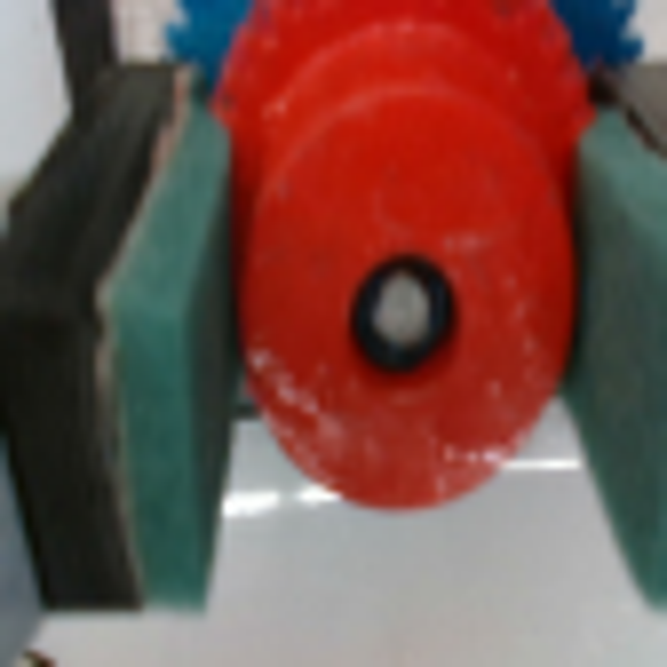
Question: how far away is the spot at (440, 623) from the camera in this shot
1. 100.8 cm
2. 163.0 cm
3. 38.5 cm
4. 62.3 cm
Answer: 3. 38.5 cm

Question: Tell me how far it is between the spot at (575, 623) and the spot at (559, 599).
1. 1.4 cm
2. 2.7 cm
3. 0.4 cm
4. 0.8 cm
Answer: 2. 2.7 cm

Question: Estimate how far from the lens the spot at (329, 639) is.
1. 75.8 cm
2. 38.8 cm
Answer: 2. 38.8 cm

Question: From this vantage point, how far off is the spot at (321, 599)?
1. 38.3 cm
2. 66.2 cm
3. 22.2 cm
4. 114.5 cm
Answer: 1. 38.3 cm

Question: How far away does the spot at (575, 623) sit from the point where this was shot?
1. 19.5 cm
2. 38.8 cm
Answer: 2. 38.8 cm

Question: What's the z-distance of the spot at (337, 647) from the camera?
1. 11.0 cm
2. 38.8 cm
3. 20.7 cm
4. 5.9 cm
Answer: 2. 38.8 cm

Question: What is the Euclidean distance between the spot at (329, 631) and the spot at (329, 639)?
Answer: 0.7 cm

